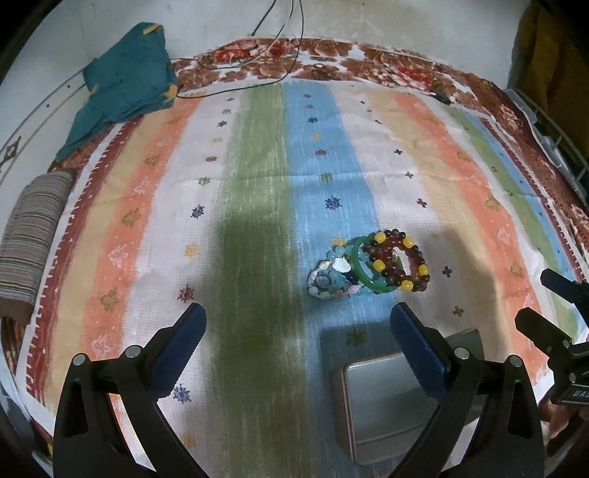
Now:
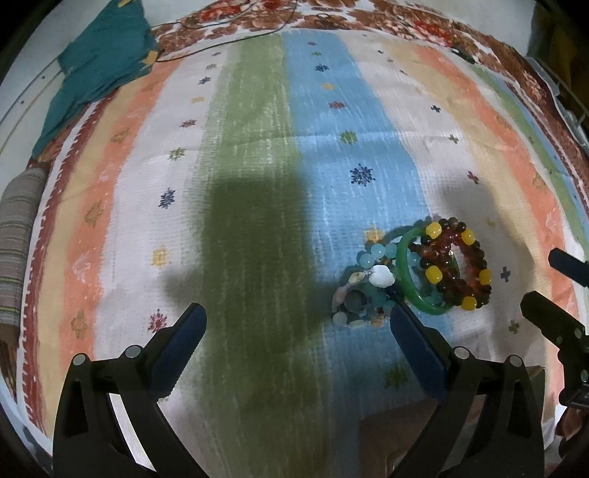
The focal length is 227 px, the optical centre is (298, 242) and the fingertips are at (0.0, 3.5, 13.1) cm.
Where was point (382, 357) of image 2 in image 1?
[343, 321]
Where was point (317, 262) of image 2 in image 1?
[299, 256]
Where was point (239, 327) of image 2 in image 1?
[247, 292]
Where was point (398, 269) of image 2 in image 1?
[352, 261]
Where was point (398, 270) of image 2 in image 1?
[352, 261]
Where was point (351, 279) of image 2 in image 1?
[320, 265]
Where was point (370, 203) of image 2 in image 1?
[337, 221]
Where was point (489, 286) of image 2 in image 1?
[427, 277]
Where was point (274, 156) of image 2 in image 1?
[274, 188]
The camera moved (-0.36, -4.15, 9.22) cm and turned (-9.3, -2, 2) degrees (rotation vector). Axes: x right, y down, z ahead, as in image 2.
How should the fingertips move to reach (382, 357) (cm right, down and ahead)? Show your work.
Same point in image 1: (343, 321)
Lens distortion: too large to triangulate
Depth by eye ≈ 14.4 cm
Right of the camera ≈ 6.2 cm
Down from the camera ≈ 8.5 cm
From the fingertips = (right, down, depth) - fingertips = (6.2, 8.5, 14.4) - (0.0, 3.5, 13.1) = (6.2, 5.0, 1.3) cm
Between the fingers? no
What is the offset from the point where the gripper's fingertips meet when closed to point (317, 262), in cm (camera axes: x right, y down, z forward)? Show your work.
Same point in image 1: (299, 256)
Lens distortion: small
Corrected for the turn = (299, 256) rotated by (9.3, 2, -2) degrees = (307, 219)
Shift in y = 219 - 262 = -43 px
Pixels from centre = 219 - 242 = -23 px
Depth = (focal length * move down - pixels from centre * move ahead) / shift = (227 * (-4.15) - (-23) * 9.22) / (-43) = (-942.05 - (-212.06)) / (-43) = -729.99 / (-43) = 17.0 cm
Right of the camera = (x - centre x) * depth / focal length = (317 - 298) * 17.0 / 227 = 1.4 cm
Down from the camera = (y - centre y) * depth / focal length = (262 - 242) * 17.0 / 227 = 1.5 cm
From the fingertips = (right, down, depth) - fingertips = (1.4, 1.5, 17.0) - (0.0, 3.5, 13.1) = (1.4, -2.0, 3.9) cm
Between the fingers? no
